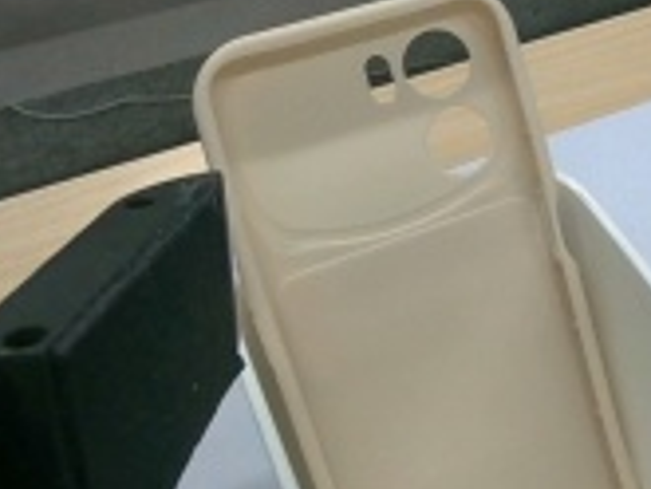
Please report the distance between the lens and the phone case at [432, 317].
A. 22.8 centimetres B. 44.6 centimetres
A.
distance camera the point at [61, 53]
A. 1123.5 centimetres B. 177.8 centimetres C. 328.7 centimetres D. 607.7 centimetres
B.
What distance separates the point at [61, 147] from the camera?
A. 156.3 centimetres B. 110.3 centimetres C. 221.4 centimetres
A.
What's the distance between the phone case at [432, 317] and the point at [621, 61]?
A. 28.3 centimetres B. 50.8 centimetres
A.
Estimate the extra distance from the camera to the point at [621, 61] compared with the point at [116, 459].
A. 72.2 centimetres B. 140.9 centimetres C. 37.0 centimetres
C.
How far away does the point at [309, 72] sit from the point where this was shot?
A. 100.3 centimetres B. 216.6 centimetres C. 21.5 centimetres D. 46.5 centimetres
C.
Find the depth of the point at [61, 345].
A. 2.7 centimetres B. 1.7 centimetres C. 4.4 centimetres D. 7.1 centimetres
D.
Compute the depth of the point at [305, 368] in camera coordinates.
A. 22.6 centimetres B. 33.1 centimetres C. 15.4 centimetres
A.
